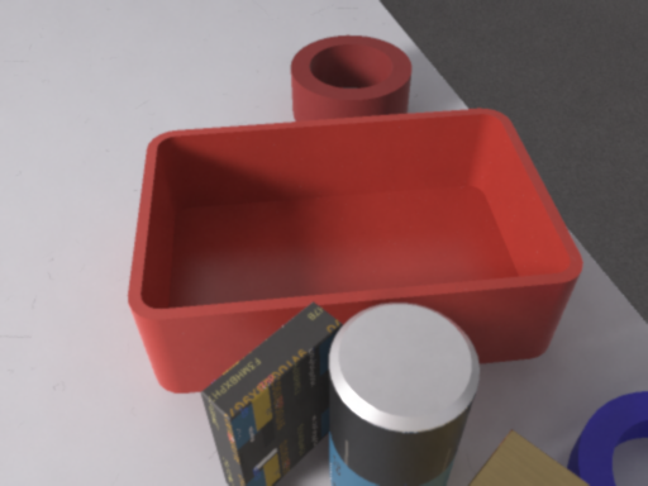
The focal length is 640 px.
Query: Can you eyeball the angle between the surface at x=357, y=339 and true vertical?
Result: 90 degrees
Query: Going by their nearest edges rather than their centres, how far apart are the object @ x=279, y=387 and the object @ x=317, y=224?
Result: 0.6 inches
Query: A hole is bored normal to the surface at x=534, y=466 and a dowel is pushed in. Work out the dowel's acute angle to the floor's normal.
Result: 0 degrees
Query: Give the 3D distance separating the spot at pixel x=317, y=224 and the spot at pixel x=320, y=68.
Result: 7.5 inches
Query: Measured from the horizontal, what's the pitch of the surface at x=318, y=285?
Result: 0 degrees
